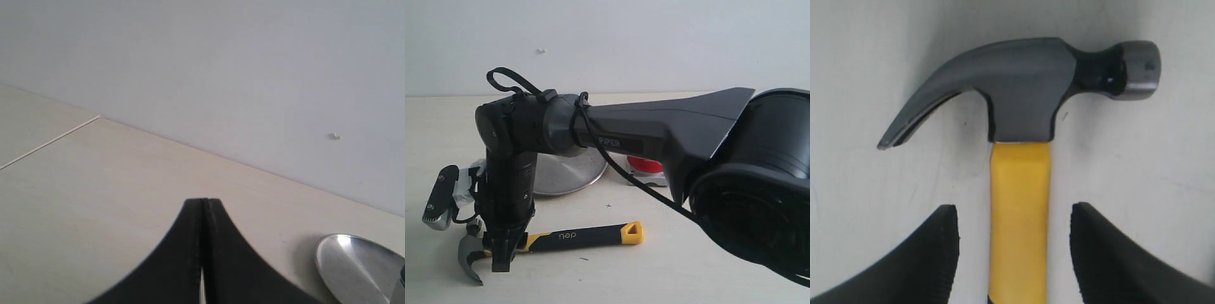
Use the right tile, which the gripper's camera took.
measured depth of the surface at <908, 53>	13.4 cm.
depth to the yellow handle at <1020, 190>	12.2 cm.
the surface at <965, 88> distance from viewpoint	11.4 cm.
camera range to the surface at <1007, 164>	12.0 cm.
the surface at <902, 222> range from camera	14.2 cm.
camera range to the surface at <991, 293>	13.0 cm.
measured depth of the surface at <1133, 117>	13.9 cm.
